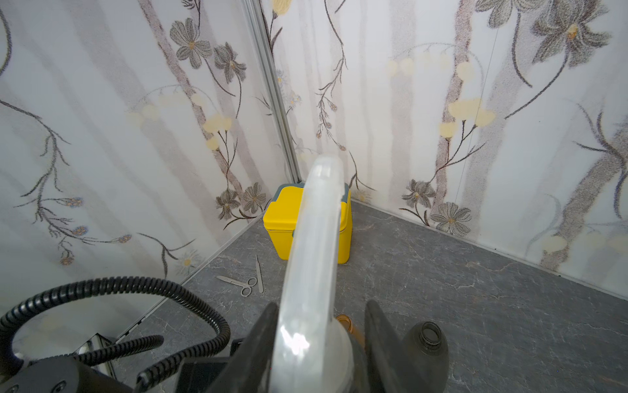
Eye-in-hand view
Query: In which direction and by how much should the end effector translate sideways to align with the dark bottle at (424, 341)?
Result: right 15.0 cm
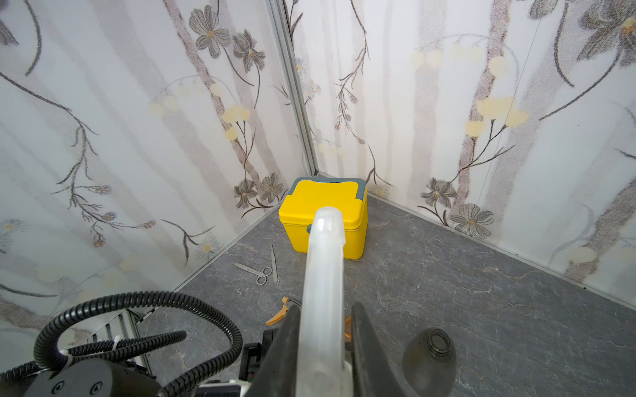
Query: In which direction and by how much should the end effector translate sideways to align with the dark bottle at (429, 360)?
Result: right 15.3 cm
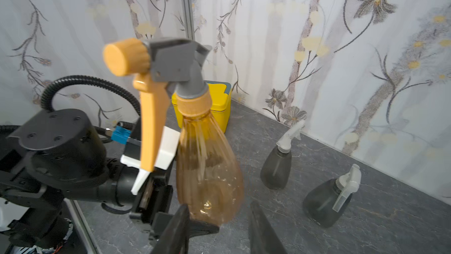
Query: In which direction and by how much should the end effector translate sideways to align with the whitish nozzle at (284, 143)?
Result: right 17.2 cm
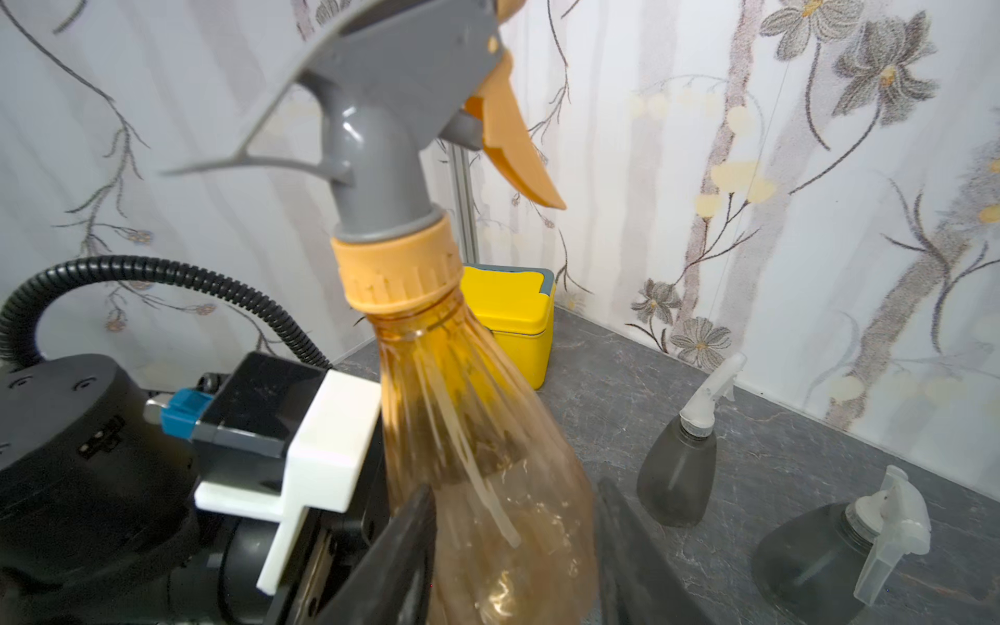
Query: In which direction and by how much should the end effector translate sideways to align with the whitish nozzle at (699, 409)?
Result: right 19.9 cm
